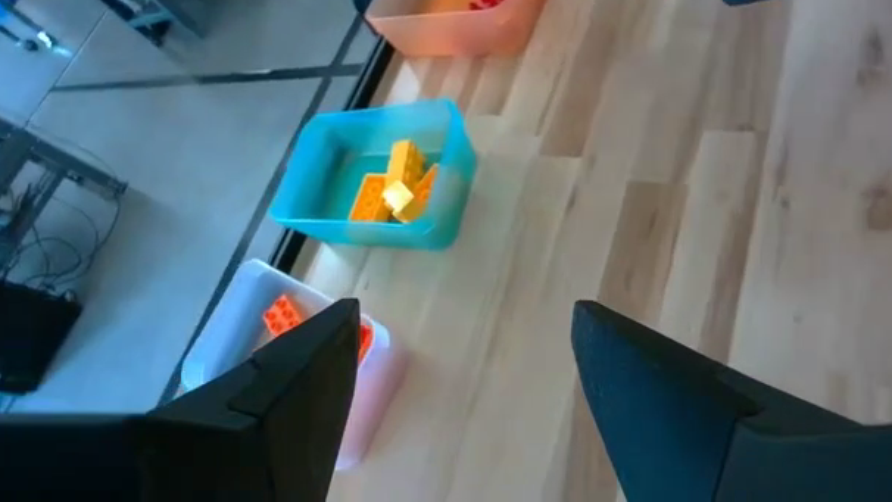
<question>Relative to my fingertips, how far to the side is the block @ <283, 312>, in centimetres? Use a full sentence.</question>
<answer>Laterally, the block @ <283, 312> lies away from the gripper tips by 15.7 cm left.</answer>
<question>Report the distance the block @ <283, 312> lies ahead of the fingertips along the gripper's heading. I need it in centimetres. Use a full sentence.</question>
<answer>In the gripper's forward direction, the gap from the tips to the block @ <283, 312> measures 32.0 cm.</answer>
